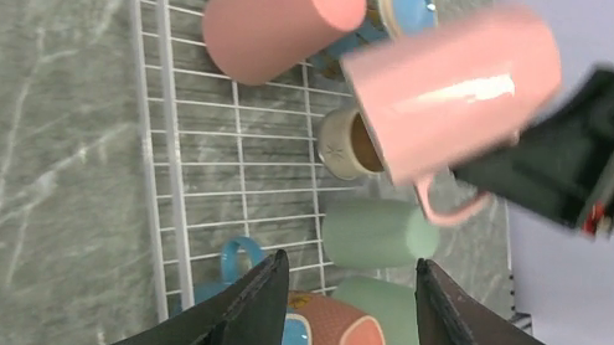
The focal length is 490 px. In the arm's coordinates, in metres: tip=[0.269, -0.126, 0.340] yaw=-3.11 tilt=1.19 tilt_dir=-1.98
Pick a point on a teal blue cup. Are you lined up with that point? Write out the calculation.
Teal blue cup: at (402, 10)
Spot straight below the gripper: (59, 262)
Gap right in the picture: about 0.213 m
Gap up in the picture: about 0.230 m
Picture right, in the arm's axes = (cos(yaw), sin(yaw)) = (cos(-3.11), sin(-3.11)) = (-1.000, -0.032)
Picture up, in the arm's axes = (-sin(yaw), cos(yaw)) = (0.032, -1.000)
Move = gap right * picture right + gap up * picture up = 0.213 * (-1.000, -0.032) + 0.230 * (0.032, -1.000) = (-0.206, -0.237) m
Goal = tip + move = (0.269, -0.126) + (-0.206, -0.237) = (0.063, -0.363) m
Length of the move = sqrt((-0.206)^2 + (-0.237)^2) = 0.314 m
Lined up (within 0.02 m)? 0.314 >= 0.02, so no
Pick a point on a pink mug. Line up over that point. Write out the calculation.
Pink mug: at (445, 93)
Spot straight below the gripper: (59, 262)
Gap right in the picture: about 0.090 m
Gap up in the picture: about 0.086 m
Picture right, in the arm's axes = (cos(yaw), sin(yaw)) = (cos(-3.11), sin(-3.11)) = (-1.000, -0.032)
Picture up, in the arm's axes = (-sin(yaw), cos(yaw)) = (0.032, -1.000)
Move = gap right * picture right + gap up * picture up = 0.090 * (-1.000, -0.032) + 0.086 * (0.032, -1.000) = (-0.087, -0.089) m
Goal = tip + move = (0.269, -0.126) + (-0.087, -0.089) = (0.182, -0.215) m
Length of the move = sqrt((-0.087)^2 + (-0.089)^2) = 0.124 m
Lined up to begin with (within 0.02 m)? 0.124 >= 0.02, so no
